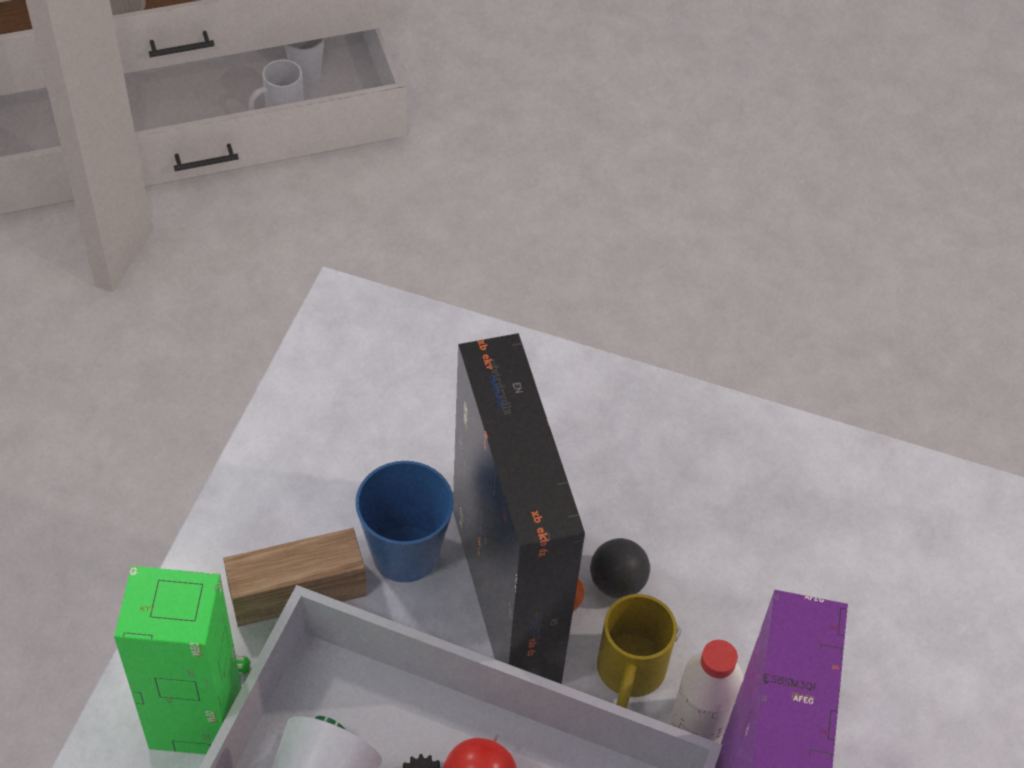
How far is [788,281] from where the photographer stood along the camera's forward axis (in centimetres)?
289.7

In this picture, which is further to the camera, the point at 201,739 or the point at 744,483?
the point at 744,483

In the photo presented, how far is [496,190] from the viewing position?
9.802 feet

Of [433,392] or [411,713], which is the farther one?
[433,392]

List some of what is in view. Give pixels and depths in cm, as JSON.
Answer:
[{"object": "mug", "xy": [636, 636], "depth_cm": 159.3}, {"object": "block", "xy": [290, 567], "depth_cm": 156.1}]

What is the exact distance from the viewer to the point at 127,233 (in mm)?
2798

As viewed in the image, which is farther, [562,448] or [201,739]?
[562,448]

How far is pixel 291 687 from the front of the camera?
1548mm

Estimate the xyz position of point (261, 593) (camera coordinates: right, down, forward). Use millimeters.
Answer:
(-227, 190, 1547)

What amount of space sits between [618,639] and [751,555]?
16.4cm

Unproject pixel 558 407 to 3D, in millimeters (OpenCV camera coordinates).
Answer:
(48, 24, 1746)

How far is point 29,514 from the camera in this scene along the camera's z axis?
8.412 ft

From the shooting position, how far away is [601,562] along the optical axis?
158.7cm

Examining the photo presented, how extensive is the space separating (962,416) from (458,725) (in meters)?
1.462

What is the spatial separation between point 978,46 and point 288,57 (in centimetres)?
130.7

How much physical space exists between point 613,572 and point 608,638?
0.285 feet

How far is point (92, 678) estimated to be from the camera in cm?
241.3

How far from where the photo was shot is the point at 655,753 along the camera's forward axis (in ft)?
4.917
